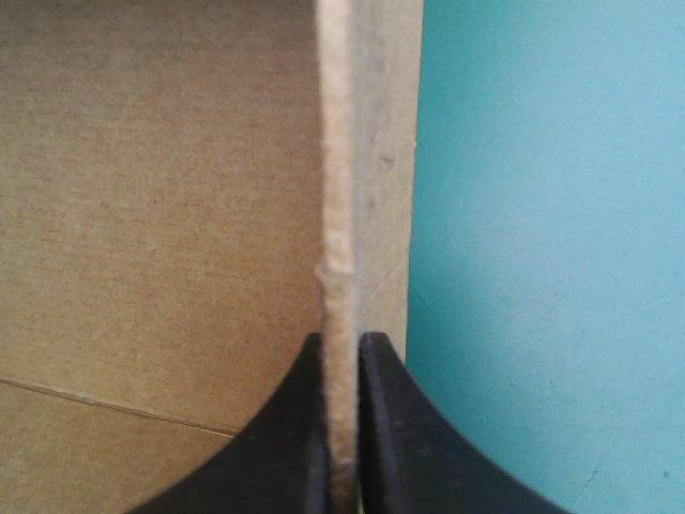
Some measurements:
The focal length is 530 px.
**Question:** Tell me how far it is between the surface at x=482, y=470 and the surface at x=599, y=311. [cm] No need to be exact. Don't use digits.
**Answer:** thirty-one centimetres

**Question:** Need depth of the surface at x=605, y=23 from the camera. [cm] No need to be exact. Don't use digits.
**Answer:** thirty-eight centimetres

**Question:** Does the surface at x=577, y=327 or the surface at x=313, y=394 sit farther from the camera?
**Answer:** the surface at x=577, y=327

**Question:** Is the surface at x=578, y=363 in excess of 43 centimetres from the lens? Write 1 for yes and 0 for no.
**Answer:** 0

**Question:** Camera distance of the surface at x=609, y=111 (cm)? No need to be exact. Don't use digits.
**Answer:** thirty-seven centimetres

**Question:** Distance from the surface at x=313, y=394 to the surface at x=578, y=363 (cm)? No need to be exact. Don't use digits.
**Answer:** twenty-nine centimetres

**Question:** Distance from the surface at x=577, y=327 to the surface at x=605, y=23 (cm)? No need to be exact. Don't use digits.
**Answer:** twenty-two centimetres

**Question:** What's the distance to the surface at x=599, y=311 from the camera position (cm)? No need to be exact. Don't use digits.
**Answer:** thirty-four centimetres

